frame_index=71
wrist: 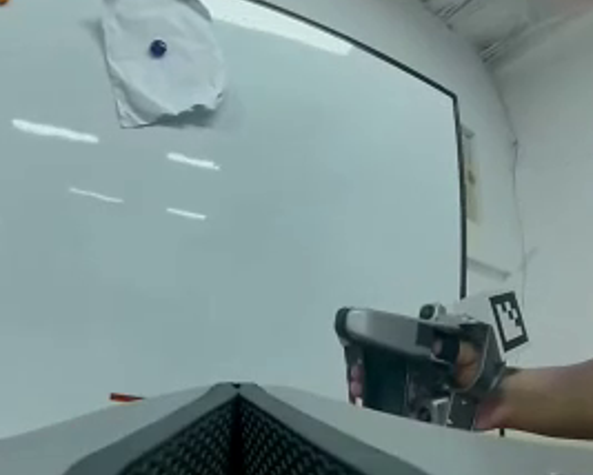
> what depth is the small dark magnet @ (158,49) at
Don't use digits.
fifty-one centimetres
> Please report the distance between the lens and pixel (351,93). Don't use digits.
seventy centimetres
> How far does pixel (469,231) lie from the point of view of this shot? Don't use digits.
one hundred sixty-five centimetres
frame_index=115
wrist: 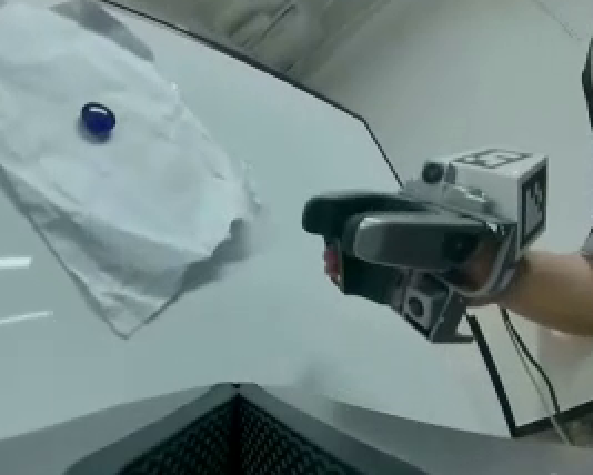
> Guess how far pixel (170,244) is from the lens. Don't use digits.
twenty-three centimetres
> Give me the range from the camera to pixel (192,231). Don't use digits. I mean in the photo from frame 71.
fifty centimetres
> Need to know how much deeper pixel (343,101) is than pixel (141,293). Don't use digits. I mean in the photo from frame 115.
two hundred twenty-five centimetres
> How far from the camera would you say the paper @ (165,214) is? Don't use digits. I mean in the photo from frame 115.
twenty-four centimetres
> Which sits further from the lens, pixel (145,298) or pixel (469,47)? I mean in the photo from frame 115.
pixel (469,47)
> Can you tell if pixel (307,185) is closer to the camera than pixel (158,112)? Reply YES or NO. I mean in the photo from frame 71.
NO
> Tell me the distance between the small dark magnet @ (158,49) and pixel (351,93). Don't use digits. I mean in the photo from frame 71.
forty-one centimetres
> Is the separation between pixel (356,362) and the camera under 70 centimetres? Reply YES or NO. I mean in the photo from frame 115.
YES
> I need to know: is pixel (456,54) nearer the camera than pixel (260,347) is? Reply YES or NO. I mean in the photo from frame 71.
NO
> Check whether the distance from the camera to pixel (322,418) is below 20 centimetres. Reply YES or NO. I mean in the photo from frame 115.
YES
